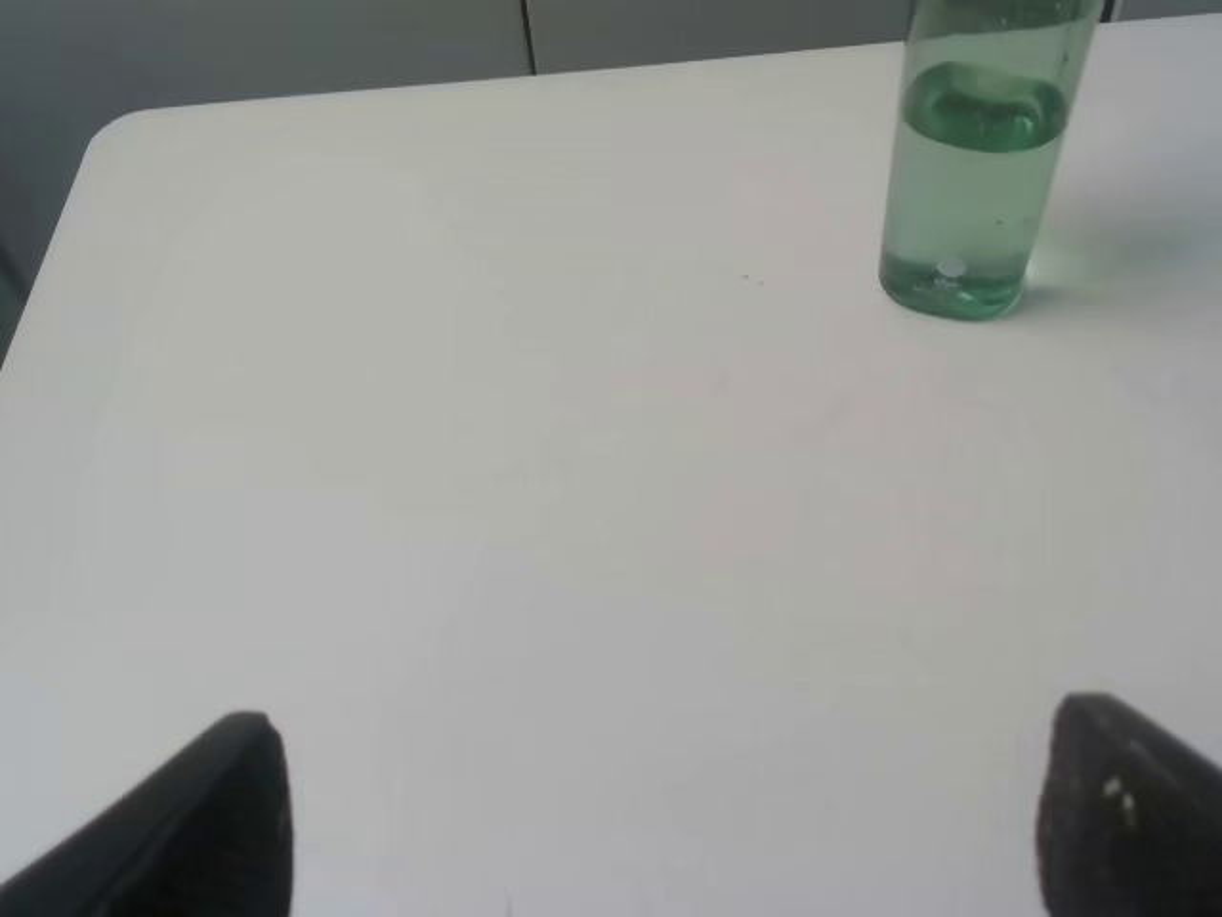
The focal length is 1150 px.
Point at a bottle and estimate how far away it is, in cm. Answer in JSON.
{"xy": [974, 163], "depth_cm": 46.7}
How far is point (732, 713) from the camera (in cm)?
41.4
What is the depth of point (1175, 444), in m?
0.482
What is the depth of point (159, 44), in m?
0.757
